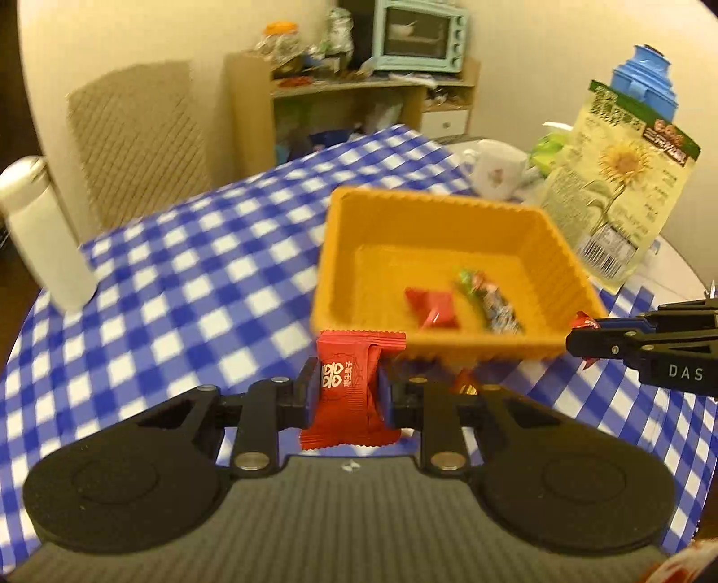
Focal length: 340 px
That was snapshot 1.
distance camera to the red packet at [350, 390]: 13 centimetres
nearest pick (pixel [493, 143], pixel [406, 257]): pixel [406, 257]
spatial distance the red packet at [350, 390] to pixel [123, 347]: 27 centimetres
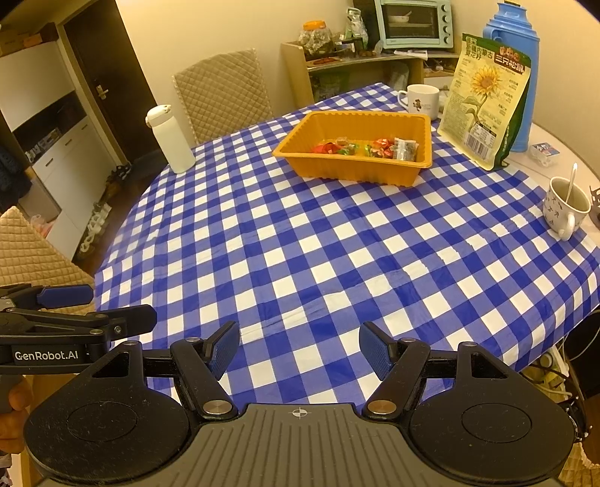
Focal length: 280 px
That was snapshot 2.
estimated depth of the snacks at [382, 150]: 52 centimetres
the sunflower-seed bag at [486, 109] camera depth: 40 centimetres
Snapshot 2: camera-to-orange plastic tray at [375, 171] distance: 44 centimetres
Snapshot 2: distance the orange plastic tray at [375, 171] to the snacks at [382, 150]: 11 centimetres
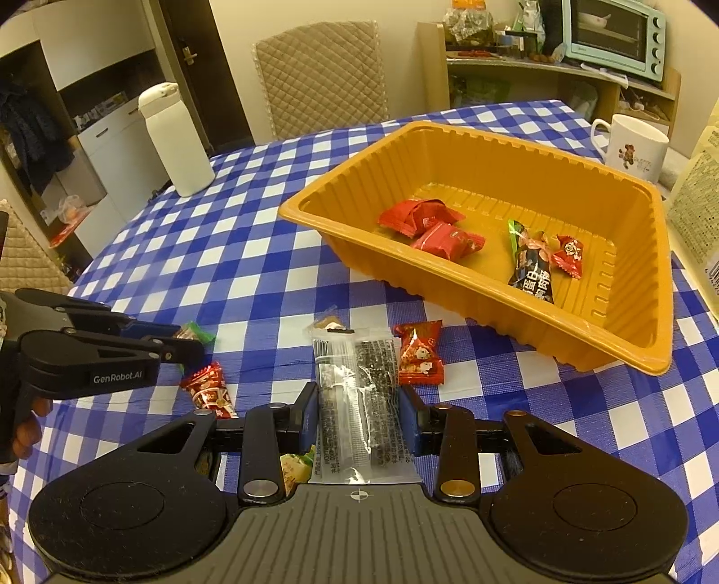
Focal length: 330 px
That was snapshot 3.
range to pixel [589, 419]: 17 centimetres
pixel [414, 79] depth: 106 centimetres
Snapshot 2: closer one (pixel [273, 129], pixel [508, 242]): pixel [508, 242]
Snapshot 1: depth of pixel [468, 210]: 38 centimetres
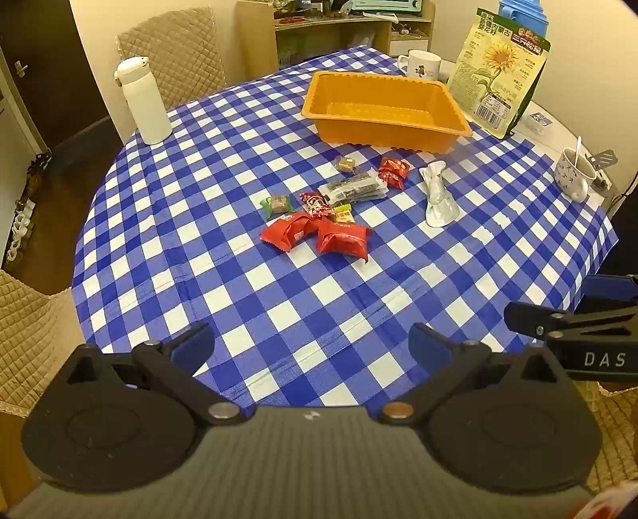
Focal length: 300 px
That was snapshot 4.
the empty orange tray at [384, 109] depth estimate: 55 centimetres
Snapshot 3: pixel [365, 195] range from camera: 29 centimetres
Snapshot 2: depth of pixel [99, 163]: 232 centimetres
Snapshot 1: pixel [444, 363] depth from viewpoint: 29 centimetres
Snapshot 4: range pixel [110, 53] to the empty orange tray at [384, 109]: 124 centimetres
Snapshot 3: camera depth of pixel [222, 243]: 35 centimetres
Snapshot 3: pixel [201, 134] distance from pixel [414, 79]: 243 centimetres
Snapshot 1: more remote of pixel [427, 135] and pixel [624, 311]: pixel [427, 135]
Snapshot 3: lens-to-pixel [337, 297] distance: 26 centimetres
